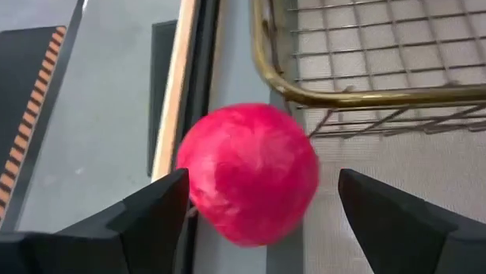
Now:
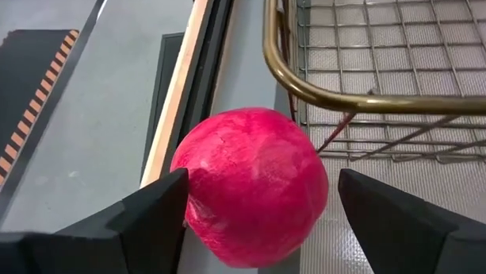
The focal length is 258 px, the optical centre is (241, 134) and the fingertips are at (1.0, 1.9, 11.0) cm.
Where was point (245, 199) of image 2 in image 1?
[251, 186]
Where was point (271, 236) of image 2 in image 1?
[276, 216]
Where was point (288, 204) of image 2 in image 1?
[289, 187]
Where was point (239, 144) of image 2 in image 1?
[239, 138]
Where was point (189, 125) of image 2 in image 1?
[191, 120]
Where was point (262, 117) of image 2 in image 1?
[260, 112]
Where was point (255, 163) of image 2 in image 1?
[256, 154]
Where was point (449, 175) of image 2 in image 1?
[437, 144]
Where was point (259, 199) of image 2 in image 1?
[262, 185]
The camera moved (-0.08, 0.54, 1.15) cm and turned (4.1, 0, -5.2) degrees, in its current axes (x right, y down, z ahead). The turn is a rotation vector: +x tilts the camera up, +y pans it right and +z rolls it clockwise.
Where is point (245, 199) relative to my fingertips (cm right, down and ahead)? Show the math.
Same point in image 1: (251, 186)
Lens distortion: small
Corrected for the turn = (251, 186) rotated by (-4.1, 0, 5.2) degrees = (245, 206)
Shift in y = 206 − 199 = 7 px, too small to triangulate
Depth ≈ 10.2 cm
Right of the camera = (x − centre x) × depth / focal length = (245 − 241) × 10.2 / 258 = 0.2 cm
Down from the camera = (y − centre y) × depth / focal length = (199 − 134) × 10.2 / 258 = 2.6 cm
Offset = (right, down, depth) − fingertips = (0.2, 2.6, 10.2) − (1.0, 1.9, 11.0) = (-0.8, 0.7, -0.8) cm
Between the fingers? yes
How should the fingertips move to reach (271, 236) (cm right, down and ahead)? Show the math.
Same point in image 1: (276, 216)
Lens distortion: small
Corrected for the turn = (276, 216) rotated by (-4.1, 0, 5.2) degrees = (268, 240)
Shift in y = 240 − 236 = 4 px, too small to triangulate
Depth ≈ 10.4 cm
Right of the camera = (x − centre x) × depth / focal length = (271 − 241) × 10.4 / 258 = 1.2 cm
Down from the camera = (y − centre y) × depth / focal length = (236 − 134) × 10.4 / 258 = 4.1 cm
Offset = (right, down, depth) − fingertips = (1.2, 4.1, 10.4) − (1.0, 1.9, 11.0) = (0.2, 2.2, -0.6) cm
Between the fingers? no
